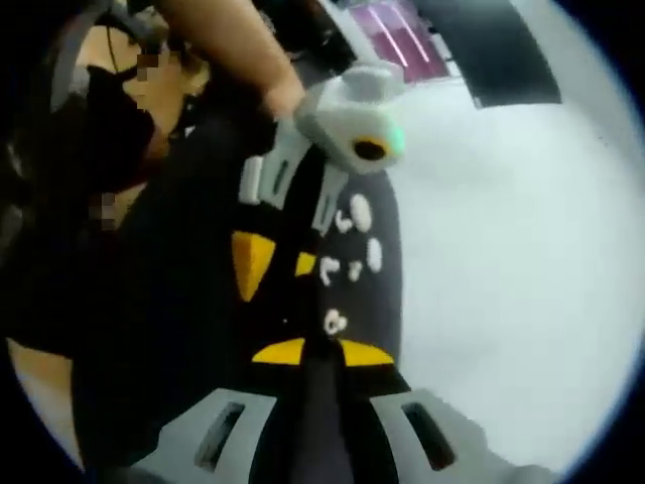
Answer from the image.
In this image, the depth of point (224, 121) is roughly 15.5cm.
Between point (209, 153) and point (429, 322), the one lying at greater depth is point (429, 322).
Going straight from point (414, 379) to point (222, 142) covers 70.8cm.
